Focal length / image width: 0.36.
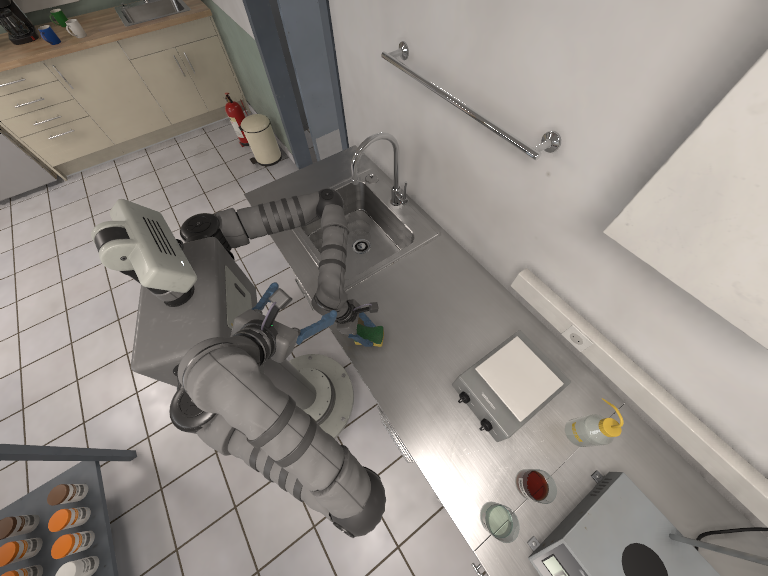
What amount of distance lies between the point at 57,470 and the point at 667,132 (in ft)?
9.345

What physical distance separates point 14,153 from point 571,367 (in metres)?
4.262

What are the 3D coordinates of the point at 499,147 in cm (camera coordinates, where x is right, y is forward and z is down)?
(31.7, 82.5, -38.5)

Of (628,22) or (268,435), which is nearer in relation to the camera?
(268,435)

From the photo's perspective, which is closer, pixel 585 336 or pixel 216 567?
pixel 585 336

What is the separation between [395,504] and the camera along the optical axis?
1.537m

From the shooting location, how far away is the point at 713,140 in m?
0.370

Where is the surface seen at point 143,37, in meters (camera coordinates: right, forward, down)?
(-1.994, 2.496, -2.077)

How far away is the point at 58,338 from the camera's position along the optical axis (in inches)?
80.76

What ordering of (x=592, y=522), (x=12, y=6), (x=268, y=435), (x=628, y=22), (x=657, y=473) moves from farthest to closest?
(x=12, y=6) > (x=657, y=473) > (x=592, y=522) > (x=628, y=22) > (x=268, y=435)

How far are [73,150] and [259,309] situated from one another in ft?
11.943

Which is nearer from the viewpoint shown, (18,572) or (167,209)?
(18,572)

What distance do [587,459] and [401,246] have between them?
1013 mm

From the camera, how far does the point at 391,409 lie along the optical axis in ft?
3.027

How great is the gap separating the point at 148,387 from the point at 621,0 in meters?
2.545

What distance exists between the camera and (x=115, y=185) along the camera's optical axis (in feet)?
9.251

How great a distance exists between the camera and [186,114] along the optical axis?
3.037 metres

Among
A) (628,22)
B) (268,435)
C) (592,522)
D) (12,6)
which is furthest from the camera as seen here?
(12,6)

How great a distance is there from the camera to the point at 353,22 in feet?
3.539

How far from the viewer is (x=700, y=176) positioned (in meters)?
0.397

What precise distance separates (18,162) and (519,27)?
13.047ft

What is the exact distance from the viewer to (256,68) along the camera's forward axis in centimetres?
237.8

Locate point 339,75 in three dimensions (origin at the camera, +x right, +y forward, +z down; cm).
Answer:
(-20.0, 135.3, -95.5)
